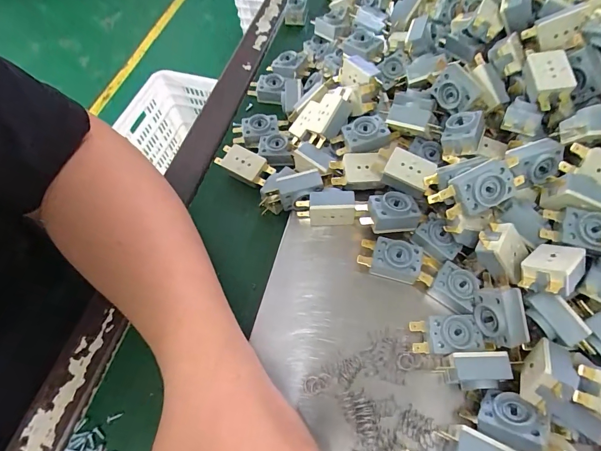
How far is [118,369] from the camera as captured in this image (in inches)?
11.03

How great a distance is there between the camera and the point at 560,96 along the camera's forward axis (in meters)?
0.251

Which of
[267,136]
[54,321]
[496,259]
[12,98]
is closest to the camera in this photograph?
[496,259]

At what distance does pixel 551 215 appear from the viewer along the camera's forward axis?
0.768 feet

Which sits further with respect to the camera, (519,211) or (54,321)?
(54,321)

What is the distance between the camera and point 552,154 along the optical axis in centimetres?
23.9

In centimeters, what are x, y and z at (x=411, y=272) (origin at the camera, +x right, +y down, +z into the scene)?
(8.3, 3.5, 25.8)

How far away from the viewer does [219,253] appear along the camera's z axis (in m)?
0.334

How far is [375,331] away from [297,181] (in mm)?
133

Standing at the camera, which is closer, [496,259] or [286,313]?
[496,259]

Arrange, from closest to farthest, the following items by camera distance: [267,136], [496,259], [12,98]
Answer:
1. [496,259]
2. [12,98]
3. [267,136]

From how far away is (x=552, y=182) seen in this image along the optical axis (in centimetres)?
23.1

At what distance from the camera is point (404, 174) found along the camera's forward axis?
0.266 metres

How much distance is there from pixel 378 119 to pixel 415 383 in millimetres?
209

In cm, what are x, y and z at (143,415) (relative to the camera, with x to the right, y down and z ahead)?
(-10.9, 13.4, 26.3)

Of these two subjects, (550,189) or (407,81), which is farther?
(407,81)

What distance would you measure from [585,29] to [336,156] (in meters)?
0.223

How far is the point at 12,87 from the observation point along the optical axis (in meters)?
0.265

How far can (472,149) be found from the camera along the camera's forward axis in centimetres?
25.6

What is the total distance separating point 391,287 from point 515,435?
0.120 metres

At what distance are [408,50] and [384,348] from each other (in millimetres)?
264

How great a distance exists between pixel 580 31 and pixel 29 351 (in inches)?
19.48

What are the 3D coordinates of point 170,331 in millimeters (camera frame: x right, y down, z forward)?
(-75, 62, 216)
